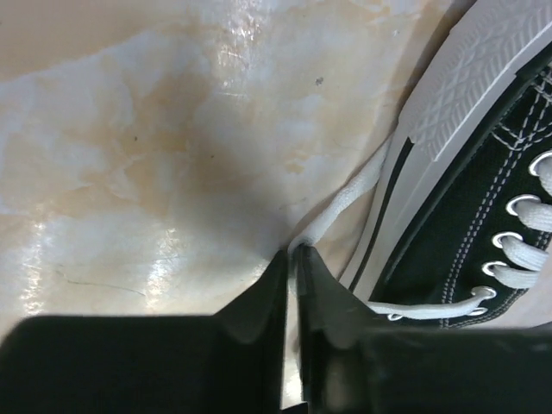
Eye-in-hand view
Estimate how far from the lens pixel (367,129) is. No need to be exact. Tell me briefly.
=> Approximately 5 in.
I want to know how far pixel (101,146) is from the camera. No need to be exact. Tell me briefly.
=> 4 in, roughly.
Tell me the distance between the camera and pixel (196,296). No need to be exact. Tell me briefly.
=> Roughly 6 in.
Relative to the camera, is pixel (377,355) farther off than pixel (470,34)? True or false?
=> False.
Could you estimate how far pixel (201,300) is from the camera? No need to be exact. Tell me briefly.
=> Depth: 6 in.
Now find how far pixel (201,300) is from pixel (377,355). No need to be exact. Tell me briefly.
=> Looks like 5 in.
what's the real distance pixel (196,296) to pixel (367,129)
No need to be exact. Tell me briefly.
=> About 3 in apart.
